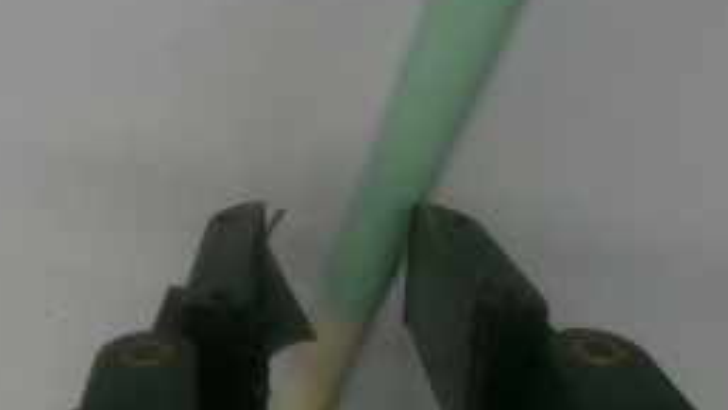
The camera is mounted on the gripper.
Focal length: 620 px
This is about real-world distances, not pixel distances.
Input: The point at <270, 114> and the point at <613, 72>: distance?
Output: 0.068m
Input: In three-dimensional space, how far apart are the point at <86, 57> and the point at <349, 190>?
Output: 0.064m
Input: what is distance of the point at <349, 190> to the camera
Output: 0.131m
